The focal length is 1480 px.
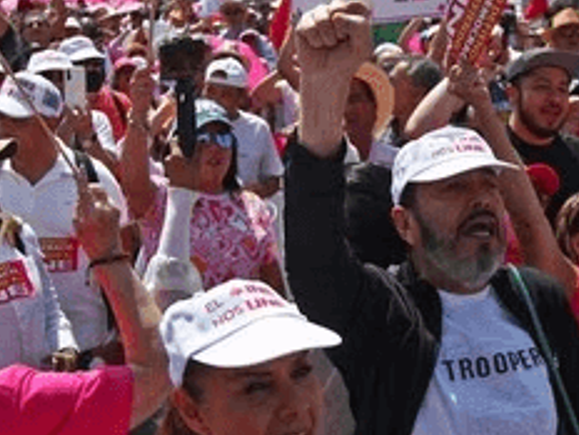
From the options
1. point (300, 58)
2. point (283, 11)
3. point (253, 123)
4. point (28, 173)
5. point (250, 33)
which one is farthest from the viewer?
point (250, 33)

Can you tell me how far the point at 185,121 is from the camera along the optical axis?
4825 millimetres

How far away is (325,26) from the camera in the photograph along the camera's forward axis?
9.89 feet

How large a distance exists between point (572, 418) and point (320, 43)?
1.02m

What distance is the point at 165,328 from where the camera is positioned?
9.08 feet

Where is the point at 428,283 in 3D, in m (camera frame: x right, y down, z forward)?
(0.32, 0.15, 3.36)

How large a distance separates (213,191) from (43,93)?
1.29m

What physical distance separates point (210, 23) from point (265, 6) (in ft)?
16.5

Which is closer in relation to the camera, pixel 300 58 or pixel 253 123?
pixel 300 58

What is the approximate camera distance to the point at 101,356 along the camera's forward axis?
5698 mm

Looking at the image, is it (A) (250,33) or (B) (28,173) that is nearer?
(B) (28,173)

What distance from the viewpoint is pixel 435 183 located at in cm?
337

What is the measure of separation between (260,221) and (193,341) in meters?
3.14

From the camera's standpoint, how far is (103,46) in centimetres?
1565

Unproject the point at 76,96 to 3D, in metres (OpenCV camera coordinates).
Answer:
(-0.97, -0.55, 6.81)

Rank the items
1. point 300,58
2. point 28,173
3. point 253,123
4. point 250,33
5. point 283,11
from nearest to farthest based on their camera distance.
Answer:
point 300,58, point 28,173, point 253,123, point 283,11, point 250,33

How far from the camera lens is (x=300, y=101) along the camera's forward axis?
304 cm

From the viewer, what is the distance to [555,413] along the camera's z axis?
3.27 m

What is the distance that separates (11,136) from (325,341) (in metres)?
3.69

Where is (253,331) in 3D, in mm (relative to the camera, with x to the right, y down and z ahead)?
(-64, 202, 2637)

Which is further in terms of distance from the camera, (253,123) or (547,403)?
(253,123)

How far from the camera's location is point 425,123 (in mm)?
5124

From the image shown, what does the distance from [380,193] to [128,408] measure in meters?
1.25
